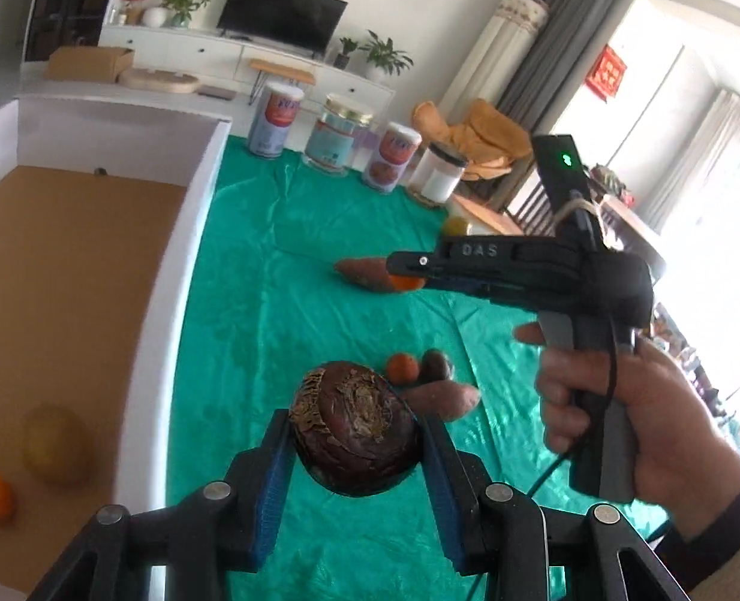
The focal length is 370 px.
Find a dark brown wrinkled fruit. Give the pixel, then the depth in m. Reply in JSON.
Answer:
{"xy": [353, 429], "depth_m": 0.103}

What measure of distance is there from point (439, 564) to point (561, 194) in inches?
10.81

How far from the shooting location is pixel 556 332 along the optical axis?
0.647ft

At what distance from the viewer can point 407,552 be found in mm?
225

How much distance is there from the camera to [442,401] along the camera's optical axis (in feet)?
1.001

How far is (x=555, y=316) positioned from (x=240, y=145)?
1.815 feet

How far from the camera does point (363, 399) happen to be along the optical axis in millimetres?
112

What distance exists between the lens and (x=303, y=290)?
37.5 cm

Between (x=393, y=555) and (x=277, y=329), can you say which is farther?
(x=277, y=329)

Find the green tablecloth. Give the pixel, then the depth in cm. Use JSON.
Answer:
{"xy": [263, 312], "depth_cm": 33.0}

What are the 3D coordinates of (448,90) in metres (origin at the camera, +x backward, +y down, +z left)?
(-2.607, -1.704, -0.646)

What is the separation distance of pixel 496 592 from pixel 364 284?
1.224 feet

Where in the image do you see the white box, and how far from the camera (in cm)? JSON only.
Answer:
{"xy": [179, 288], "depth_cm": 18.2}

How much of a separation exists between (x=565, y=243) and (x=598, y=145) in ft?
10.112

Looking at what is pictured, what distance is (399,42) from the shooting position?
2413 millimetres

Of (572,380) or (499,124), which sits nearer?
(572,380)

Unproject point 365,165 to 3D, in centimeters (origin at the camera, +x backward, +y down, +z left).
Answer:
(-67.4, -25.8, 0.7)

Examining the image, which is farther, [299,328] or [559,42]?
[559,42]

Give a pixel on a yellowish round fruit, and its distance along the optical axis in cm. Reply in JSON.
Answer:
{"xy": [56, 435], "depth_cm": 13.7}

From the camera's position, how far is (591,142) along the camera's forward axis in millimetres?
2362

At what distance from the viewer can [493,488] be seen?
7.6 centimetres
